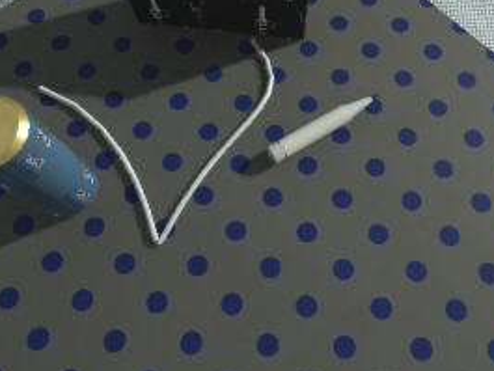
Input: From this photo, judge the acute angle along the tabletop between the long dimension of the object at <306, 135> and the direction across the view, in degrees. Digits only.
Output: 30
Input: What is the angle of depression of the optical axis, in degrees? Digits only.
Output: 72
